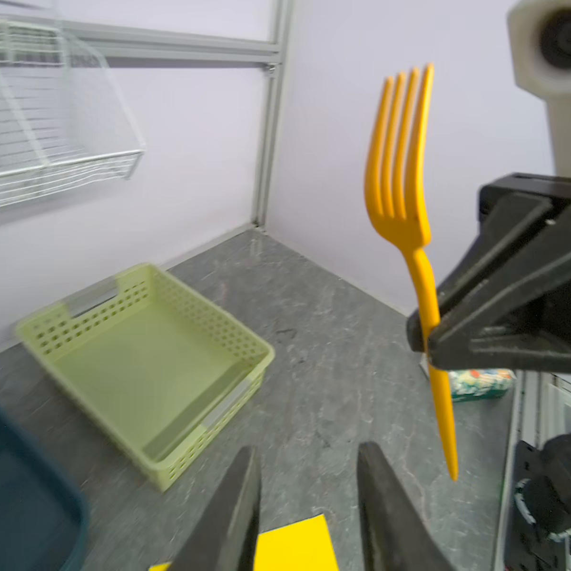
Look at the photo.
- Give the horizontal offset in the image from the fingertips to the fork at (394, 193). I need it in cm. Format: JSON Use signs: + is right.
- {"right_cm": 2.8}
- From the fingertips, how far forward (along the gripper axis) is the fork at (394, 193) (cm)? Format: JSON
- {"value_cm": 3.5}
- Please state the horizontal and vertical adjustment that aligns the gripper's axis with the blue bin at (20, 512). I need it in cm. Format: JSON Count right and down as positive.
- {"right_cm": -30.7, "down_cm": 28.1}
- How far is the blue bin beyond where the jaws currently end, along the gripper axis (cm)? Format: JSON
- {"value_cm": 15.0}
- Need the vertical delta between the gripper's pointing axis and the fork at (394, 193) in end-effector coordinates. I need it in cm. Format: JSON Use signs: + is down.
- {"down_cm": -6.6}
